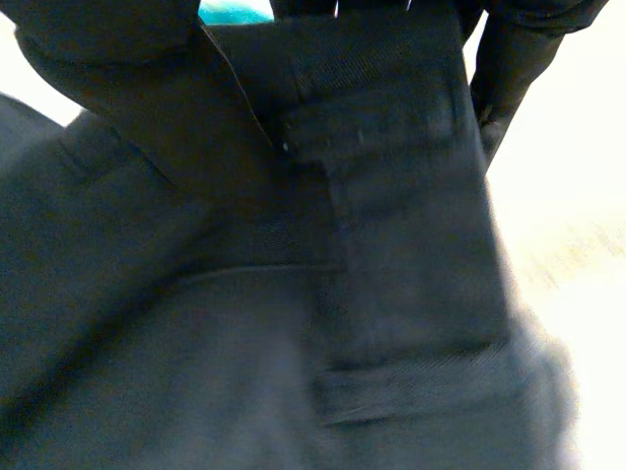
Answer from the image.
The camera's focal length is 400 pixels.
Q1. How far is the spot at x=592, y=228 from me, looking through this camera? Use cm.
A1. Approximately 56.0 centimeters.

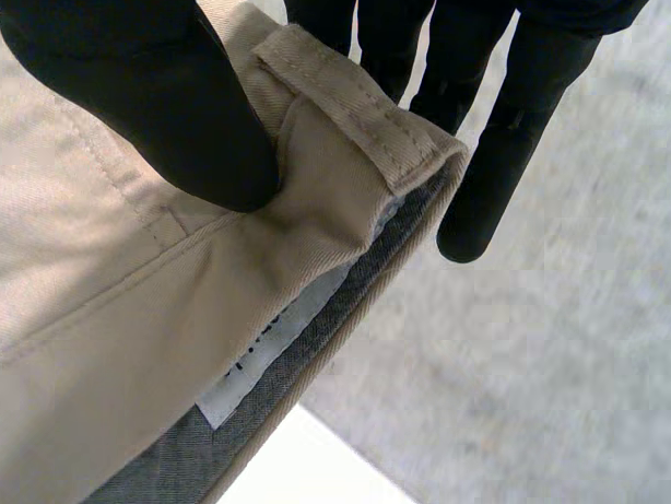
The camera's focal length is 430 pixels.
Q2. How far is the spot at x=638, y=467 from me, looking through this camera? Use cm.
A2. Approximately 48.7 centimeters.

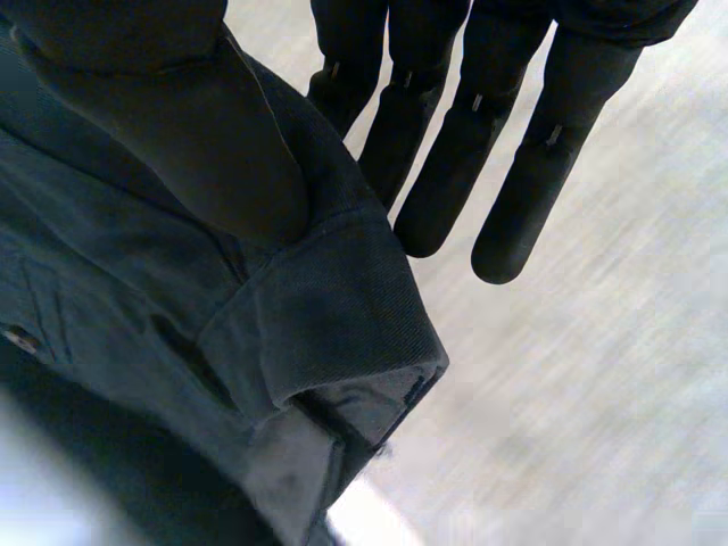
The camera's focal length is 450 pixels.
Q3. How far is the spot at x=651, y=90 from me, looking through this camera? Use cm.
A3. Approximately 48.4 centimeters.

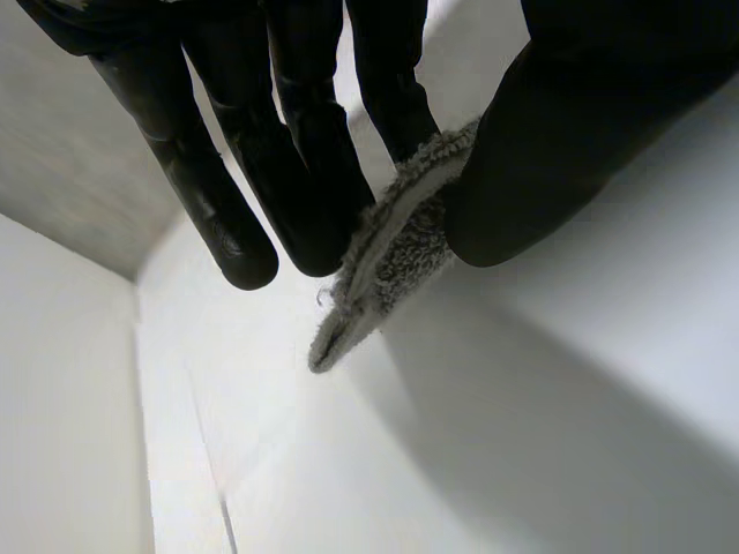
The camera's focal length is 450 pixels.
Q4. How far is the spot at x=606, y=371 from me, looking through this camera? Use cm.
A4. Approximately 19.1 centimeters.

